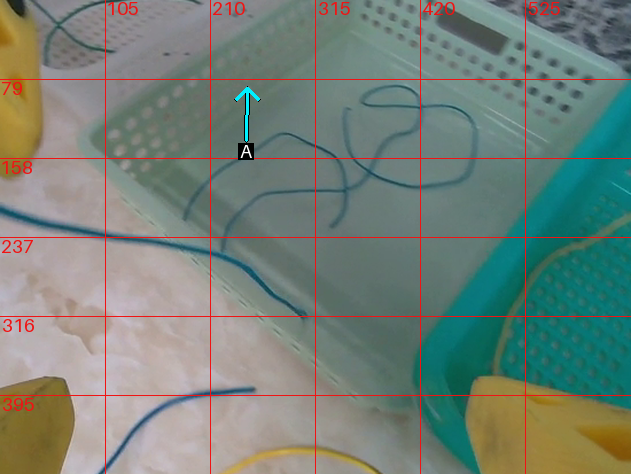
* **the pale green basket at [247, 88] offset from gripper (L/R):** 1.8 cm left
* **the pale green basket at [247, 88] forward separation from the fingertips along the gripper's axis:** 34.4 cm
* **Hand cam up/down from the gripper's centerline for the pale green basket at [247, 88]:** up
